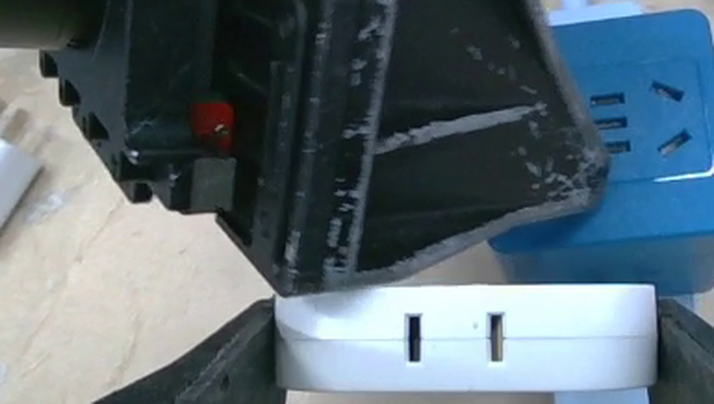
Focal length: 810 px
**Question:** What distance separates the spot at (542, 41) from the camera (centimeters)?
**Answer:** roughly 14.1 cm

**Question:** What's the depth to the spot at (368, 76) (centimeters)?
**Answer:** roughly 11.0 cm

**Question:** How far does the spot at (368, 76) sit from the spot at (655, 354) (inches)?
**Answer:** roughly 2.5 in

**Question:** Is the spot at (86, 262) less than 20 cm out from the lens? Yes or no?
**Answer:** no

